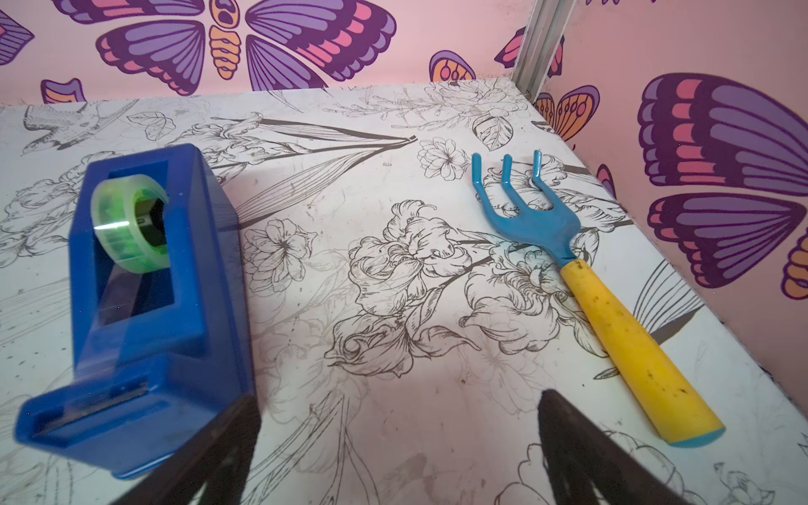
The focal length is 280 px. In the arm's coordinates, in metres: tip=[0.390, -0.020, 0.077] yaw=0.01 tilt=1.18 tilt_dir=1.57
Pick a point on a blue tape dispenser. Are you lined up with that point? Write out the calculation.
Blue tape dispenser: pixel (149, 305)
Spot straight below the gripper: (396, 444)
Gap right in the image ≈ -0.116 m
Gap up in the image ≈ 0.042 m
Image right, in the arm's axes = (cos(yaw), sin(yaw)) = (cos(0.01), sin(0.01)) = (1.000, 0.010)
Image up, in the arm's axes = (-sin(yaw), cos(yaw)) = (-0.010, 1.000)
Move = gap right × image right + gap up × image up = -0.116 × (1.000, 0.010) + 0.042 × (-0.010, 1.000) = (-0.116, 0.041) m
Target = tip + move = (0.390, -0.020) + (-0.116, 0.041) = (0.274, 0.021) m
Distance to move = √((-0.116)² + 0.041²) = 0.123 m
Lined up (within 0.02 m)? 0.123 ≥ 0.02, so no
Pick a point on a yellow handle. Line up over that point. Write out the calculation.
Yellow handle: pixel (612, 315)
Spot straight below the gripper: (396, 444)
Gap right in the image ≈ 0.129 m
Gap up in the image ≈ 0.059 m
Image right, in the arm's axes = (cos(yaw), sin(yaw)) = (cos(0.01), sin(0.01)) = (1.000, 0.010)
Image up, in the arm's axes = (-sin(yaw), cos(yaw)) = (-0.010, 1.000)
Move = gap right × image right + gap up × image up = 0.129 × (1.000, 0.010) + 0.059 × (-0.010, 1.000) = (0.128, 0.060) m
Target = tip + move = (0.390, -0.020) + (0.128, 0.060) = (0.518, 0.040) m
Distance to move = √(0.128² + 0.060²) = 0.141 m
Already lined up (within 0.02 m)? 0.141 ≥ 0.02, so no
